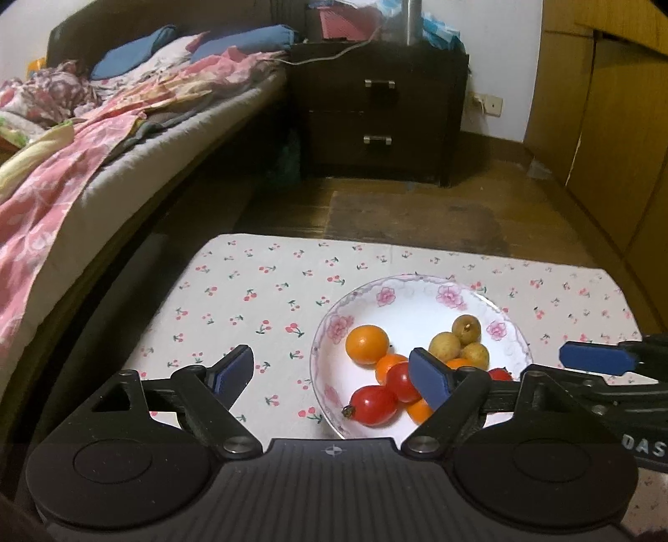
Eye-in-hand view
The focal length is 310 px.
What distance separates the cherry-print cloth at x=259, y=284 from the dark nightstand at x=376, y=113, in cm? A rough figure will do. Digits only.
80

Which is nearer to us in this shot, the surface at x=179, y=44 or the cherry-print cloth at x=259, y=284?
cherry-print cloth at x=259, y=284

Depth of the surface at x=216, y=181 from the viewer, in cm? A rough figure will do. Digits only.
49

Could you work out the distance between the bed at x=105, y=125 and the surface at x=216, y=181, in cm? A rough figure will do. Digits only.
23

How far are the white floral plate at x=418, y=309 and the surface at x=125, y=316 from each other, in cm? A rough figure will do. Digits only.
30

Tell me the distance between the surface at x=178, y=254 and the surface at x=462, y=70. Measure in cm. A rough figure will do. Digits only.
94

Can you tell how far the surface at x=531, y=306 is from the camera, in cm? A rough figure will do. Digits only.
30

